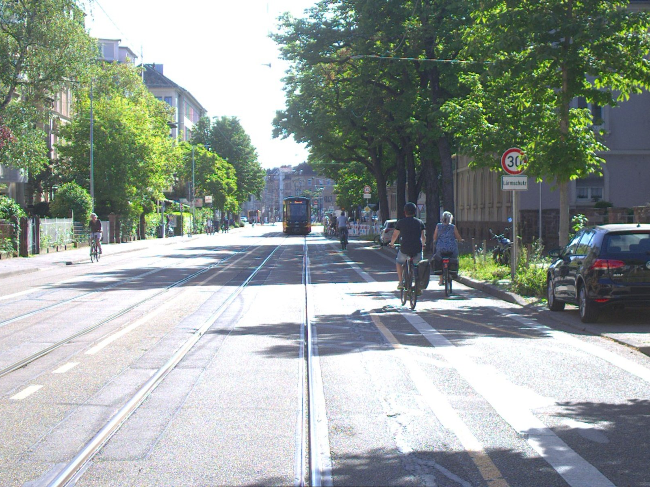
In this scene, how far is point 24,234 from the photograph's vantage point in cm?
5234

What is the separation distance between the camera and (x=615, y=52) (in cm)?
2668

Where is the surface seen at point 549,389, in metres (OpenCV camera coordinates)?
(1.96, 1.27, 12.15)

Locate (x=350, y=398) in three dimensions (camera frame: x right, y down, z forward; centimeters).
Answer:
(21, 126, 1138)

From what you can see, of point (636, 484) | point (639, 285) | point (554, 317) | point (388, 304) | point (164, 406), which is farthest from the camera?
point (388, 304)

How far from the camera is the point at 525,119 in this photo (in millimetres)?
33266

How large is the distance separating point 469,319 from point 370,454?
38.5 feet

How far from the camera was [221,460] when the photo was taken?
8537 millimetres

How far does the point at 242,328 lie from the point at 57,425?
330 inches

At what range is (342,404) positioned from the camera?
11080 millimetres

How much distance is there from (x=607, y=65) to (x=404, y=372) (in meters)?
14.2

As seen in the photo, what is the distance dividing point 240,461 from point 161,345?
24.8 ft

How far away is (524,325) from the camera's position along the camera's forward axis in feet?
64.1

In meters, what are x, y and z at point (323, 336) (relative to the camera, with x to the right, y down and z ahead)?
(-0.02, 1.14, 17.16)

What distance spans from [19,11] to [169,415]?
2093 inches

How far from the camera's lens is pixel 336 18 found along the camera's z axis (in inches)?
2039

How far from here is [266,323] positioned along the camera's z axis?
1934 cm

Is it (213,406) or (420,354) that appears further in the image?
(420,354)

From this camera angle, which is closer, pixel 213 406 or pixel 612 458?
pixel 612 458

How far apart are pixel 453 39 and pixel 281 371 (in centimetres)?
3513

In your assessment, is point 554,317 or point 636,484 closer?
point 636,484

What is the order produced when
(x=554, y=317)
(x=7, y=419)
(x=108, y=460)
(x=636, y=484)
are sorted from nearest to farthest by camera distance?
(x=636, y=484) < (x=108, y=460) < (x=7, y=419) < (x=554, y=317)

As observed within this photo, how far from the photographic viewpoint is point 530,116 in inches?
1314
